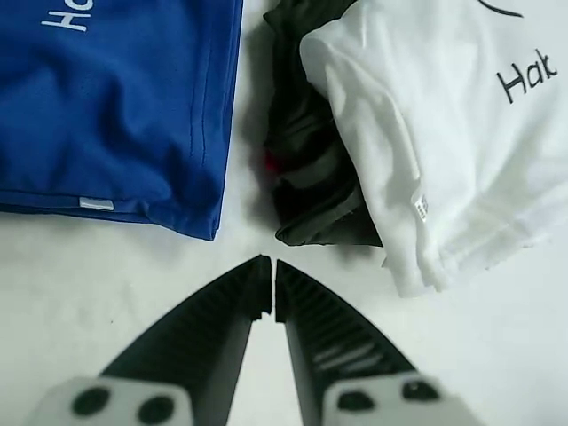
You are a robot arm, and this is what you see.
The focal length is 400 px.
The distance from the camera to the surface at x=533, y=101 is 22 centimeters.
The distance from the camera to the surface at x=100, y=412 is 7 centimeters.
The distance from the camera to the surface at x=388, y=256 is 21 centimeters.
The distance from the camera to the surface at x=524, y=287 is 30 centimeters.
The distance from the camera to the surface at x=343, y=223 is 21 centimeters.
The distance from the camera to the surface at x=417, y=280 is 21 centimeters.
